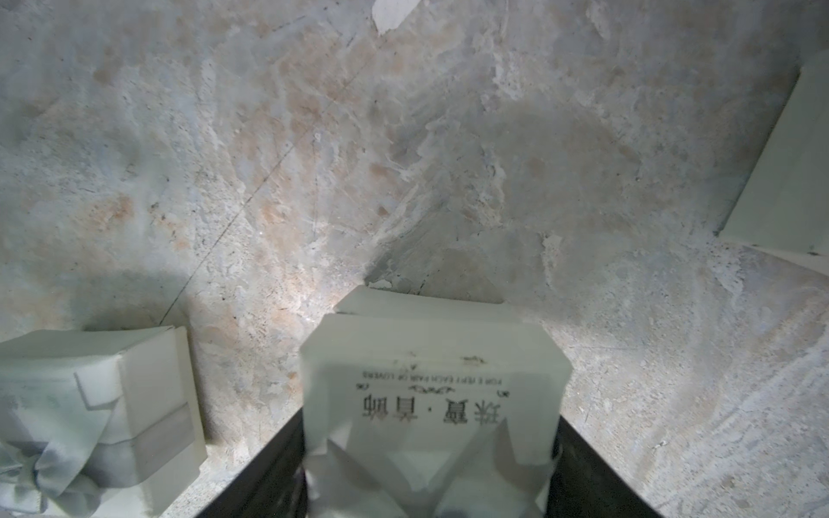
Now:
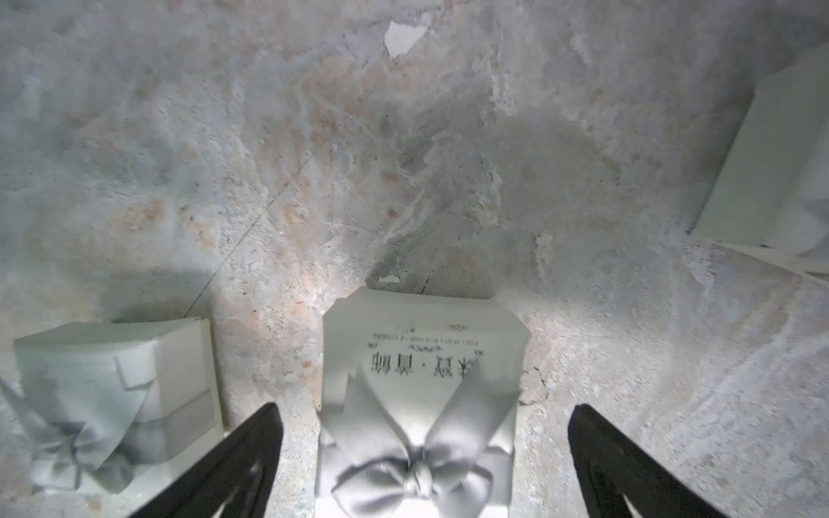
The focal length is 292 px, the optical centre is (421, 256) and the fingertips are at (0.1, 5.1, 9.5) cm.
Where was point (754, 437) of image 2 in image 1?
[780, 457]
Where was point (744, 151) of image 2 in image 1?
[789, 141]
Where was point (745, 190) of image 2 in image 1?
[787, 188]
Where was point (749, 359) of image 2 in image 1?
[779, 374]
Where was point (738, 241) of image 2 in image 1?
[780, 247]
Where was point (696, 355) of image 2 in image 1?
[720, 369]
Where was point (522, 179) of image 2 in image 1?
[528, 173]
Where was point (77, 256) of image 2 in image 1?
[43, 258]
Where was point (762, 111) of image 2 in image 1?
[808, 96]
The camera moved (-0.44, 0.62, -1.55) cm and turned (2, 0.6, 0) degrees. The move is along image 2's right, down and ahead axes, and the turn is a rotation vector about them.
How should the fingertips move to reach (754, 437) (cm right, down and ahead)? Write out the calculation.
In image 1: (780, 457)
Lens distortion: small
Corrected for the turn = (780, 457) rotated by (-2, -0.6, 0) degrees = (781, 470)
Parallax in y = 470 - 437 = 33 px
Pixels from centre = 470 - 256 = 214 px
Depth = (focal length * move down - pixels from centre * move ahead) / parallax = (292 * 0.62 - 214 * (-1.55)) / 33 = (181.04 - (-331.7)) / 33 = 512.74 / 33 = 15.5 cm
Right of the camera ~ 17.8 cm
Down from the camera ~ 9.1 cm
Offset = (right, down, depth) - fingertips = (17.8, 9.1, 15.5) - (0.1, 5.1, 9.5) = (17.7, 4.0, 6.0) cm
Would closing now pinch that exact spot? no
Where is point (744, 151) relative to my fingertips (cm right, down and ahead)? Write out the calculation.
In image 1: (789, 141)
Lens distortion: small
Corrected for the turn = (789, 141) rotated by (-2, -0.6, 0) degrees = (777, 154)
Parallax in x = 777 - 744 = 33 px
Pixels from centre = 777 - 421 = 356 px
Depth = (focal length * move right - pixels from centre * move ahead) / parallax = (292 * (-0.44) - 356 * (-1.55)) / 33 = (-128.48 - (-551.8)) / 33 = 423.32 / 33 = 12.8 cm
Right of the camera ~ 14.2 cm
Down from the camera ~ -4.3 cm
Offset = (right, down, depth) - fingertips = (14.2, -4.3, 12.8) - (0.1, 5.1, 9.5) = (14.1, -9.4, 3.3) cm
Would closing now pinch that exact spot? no
